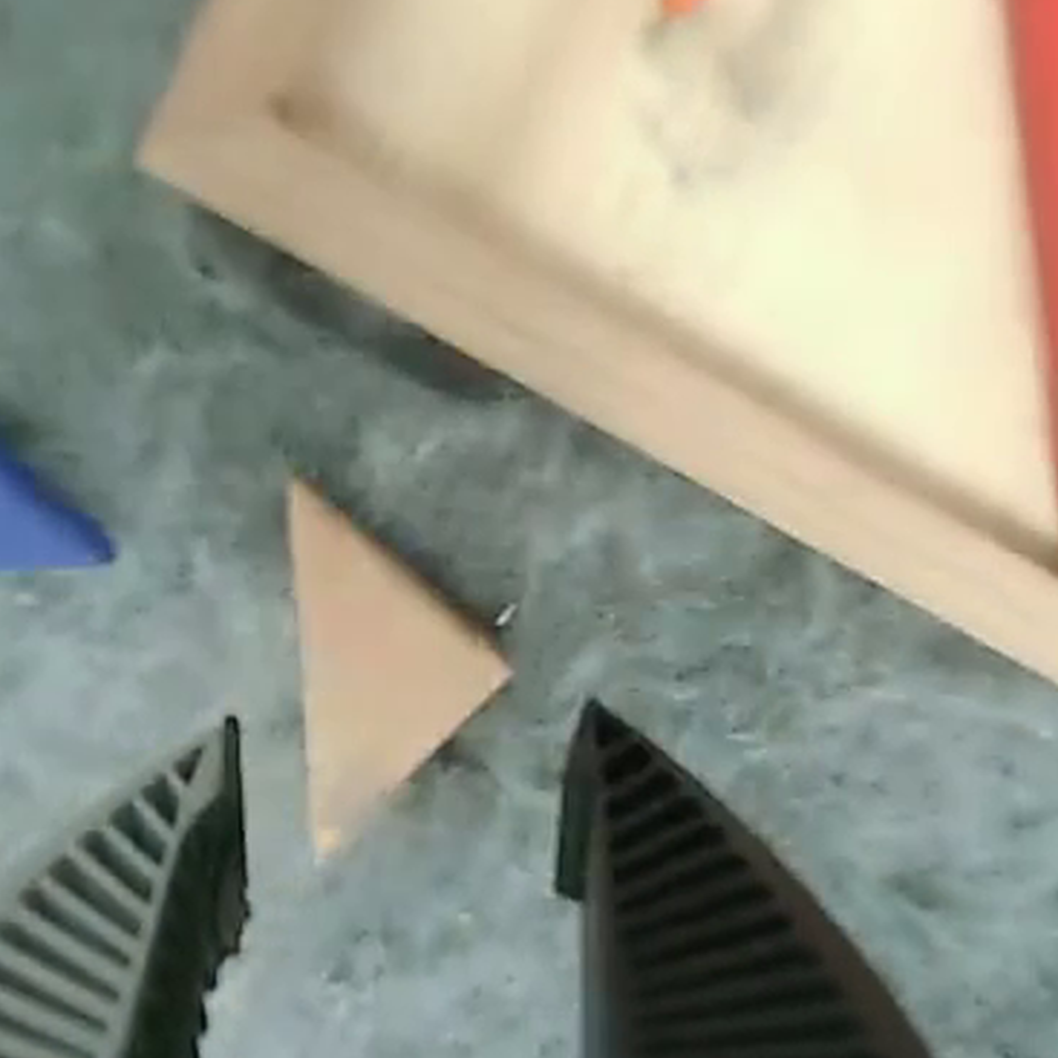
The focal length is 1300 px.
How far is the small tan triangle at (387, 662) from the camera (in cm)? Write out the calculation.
Real span ≈ 2.4 cm
Edge pixels: (300, 669), (504, 654)
Span in the image = √((504 − 300)² + (669 − 654)²) = 205 px
Distance from the camera = focal length × real span ÷ span in the image = 1300 × 2.4 ÷ 205 = 15.2 cm
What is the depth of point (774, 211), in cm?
13.5
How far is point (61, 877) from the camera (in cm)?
10.4
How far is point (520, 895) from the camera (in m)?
0.17
